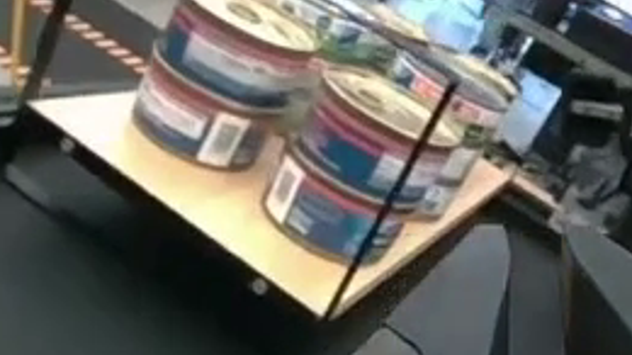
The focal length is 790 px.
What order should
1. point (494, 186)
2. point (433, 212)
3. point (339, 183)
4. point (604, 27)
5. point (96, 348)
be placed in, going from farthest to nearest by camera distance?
point (604, 27) > point (494, 186) > point (433, 212) > point (339, 183) > point (96, 348)

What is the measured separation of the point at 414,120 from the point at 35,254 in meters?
0.199

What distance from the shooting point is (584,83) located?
24.05 inches

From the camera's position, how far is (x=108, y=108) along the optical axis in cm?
47.4

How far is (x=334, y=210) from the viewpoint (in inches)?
16.35

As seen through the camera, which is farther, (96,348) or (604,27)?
(604,27)

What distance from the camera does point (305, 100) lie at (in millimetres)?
461

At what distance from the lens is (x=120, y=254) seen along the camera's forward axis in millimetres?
432

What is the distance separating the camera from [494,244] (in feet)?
0.314

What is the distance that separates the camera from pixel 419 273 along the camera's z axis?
0.563 metres

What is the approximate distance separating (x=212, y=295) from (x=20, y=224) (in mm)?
101

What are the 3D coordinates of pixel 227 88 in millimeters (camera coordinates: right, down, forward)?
(-46, -48, 437)

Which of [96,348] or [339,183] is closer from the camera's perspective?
[96,348]

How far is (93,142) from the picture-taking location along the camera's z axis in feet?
1.419

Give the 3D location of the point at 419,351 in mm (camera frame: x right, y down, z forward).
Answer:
(9, 15, 70)

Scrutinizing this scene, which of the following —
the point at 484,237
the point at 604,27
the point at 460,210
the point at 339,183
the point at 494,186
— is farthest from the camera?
the point at 604,27

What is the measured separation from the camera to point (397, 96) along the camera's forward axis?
0.460 meters

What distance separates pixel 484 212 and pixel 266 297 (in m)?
0.393

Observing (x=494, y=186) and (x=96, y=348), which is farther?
(x=494, y=186)

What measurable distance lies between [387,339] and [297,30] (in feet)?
1.401

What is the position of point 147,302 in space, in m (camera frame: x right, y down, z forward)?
(-0.081, 0.061, 0.412)

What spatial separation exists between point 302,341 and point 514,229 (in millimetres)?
363

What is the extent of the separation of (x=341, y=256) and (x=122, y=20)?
302.3 centimetres
